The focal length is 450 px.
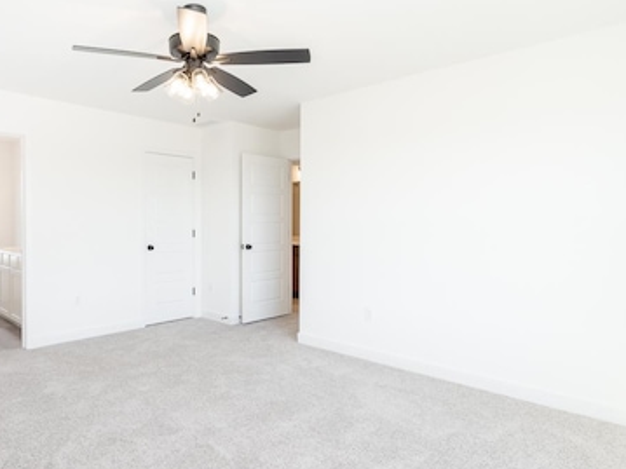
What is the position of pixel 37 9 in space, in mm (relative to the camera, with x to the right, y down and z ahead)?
(-1606, -1316, 2384)

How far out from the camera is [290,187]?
5961 millimetres

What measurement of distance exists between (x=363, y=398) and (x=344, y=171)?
81.3 inches

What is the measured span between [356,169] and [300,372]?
1894 mm

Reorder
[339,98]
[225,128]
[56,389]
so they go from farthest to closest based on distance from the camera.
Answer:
[225,128] > [339,98] > [56,389]

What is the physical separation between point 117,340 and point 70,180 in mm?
1759

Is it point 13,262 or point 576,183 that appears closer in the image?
point 576,183

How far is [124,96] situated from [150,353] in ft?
8.23

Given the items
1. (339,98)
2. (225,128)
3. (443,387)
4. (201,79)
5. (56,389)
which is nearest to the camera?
(201,79)

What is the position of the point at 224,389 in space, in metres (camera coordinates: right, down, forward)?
(-0.69, 1.17, 3.34)

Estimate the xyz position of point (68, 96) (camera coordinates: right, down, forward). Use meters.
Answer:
(-2.41, -1.36, 4.09)

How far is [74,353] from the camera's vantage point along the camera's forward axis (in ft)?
13.0

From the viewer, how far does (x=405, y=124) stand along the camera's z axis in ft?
13.4

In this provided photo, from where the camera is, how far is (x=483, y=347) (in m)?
3.75

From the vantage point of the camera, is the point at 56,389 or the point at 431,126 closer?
the point at 56,389

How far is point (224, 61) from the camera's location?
8.02 ft

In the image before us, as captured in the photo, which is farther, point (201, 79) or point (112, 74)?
point (112, 74)

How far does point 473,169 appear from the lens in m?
3.77

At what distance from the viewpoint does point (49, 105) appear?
4.16m

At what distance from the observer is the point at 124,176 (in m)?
4.85

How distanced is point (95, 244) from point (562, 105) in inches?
169

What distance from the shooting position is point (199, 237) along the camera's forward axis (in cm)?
568

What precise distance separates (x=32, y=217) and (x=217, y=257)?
86.5 inches
